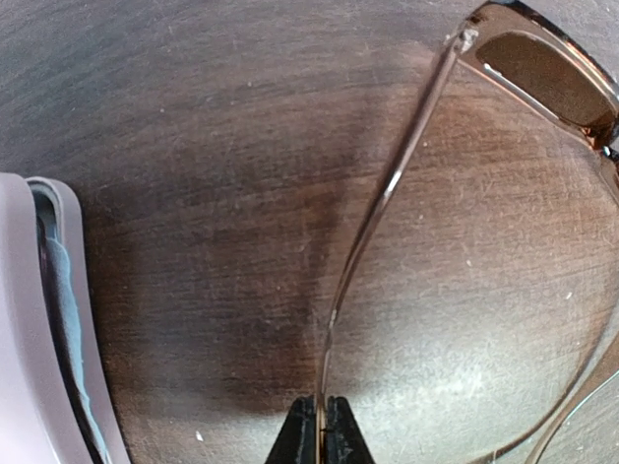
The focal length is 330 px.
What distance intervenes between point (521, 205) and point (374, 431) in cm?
10.2

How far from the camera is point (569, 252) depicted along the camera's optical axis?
0.354 feet

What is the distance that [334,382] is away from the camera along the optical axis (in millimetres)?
107

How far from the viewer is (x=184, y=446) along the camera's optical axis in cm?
10.7

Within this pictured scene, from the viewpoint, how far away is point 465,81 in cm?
10.5

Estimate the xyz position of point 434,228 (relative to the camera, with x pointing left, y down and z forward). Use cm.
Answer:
(-4.2, -0.1, 10.6)

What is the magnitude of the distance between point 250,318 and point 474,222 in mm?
84

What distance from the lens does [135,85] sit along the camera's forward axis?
0.103 meters

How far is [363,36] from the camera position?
0.104 m

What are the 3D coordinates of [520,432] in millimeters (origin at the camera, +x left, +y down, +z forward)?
(-95, 90, 110)

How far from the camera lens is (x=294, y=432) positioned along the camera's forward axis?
0.070 metres

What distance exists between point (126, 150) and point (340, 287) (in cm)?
8.9

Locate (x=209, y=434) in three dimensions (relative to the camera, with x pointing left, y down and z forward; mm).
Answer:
(39, 77, 107)

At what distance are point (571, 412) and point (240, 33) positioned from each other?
0.221 m

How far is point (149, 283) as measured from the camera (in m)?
0.105

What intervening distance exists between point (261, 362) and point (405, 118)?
3.79 inches

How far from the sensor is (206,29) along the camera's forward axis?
0.337 feet

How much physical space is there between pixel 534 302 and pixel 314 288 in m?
0.088
